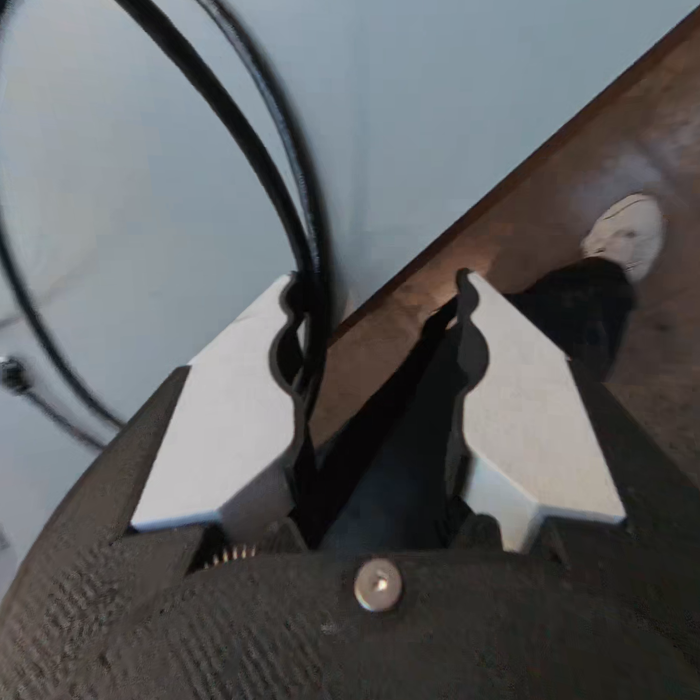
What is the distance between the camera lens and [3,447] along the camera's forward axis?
0.385 m

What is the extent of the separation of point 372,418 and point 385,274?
0.151 meters

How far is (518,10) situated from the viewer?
8.9 cm

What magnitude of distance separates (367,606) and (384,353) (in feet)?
3.256

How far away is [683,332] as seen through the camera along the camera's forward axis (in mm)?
676

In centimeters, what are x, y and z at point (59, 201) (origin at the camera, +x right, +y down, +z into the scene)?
(-15.1, -8.0, 21.7)

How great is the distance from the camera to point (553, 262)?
2.472 ft

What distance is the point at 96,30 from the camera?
0.533 feet

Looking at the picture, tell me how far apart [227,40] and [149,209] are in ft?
0.269

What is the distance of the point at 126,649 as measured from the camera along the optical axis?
0.168ft

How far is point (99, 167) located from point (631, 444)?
233 mm

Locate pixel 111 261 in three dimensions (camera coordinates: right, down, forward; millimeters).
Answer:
(-120, -48, 211)

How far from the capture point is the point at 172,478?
0.241 feet

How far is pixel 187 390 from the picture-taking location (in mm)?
90

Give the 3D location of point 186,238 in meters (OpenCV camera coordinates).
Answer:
(-0.071, -0.051, 0.178)

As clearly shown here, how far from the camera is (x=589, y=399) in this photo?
0.259 feet

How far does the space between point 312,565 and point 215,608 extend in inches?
0.48

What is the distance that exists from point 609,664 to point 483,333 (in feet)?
0.217
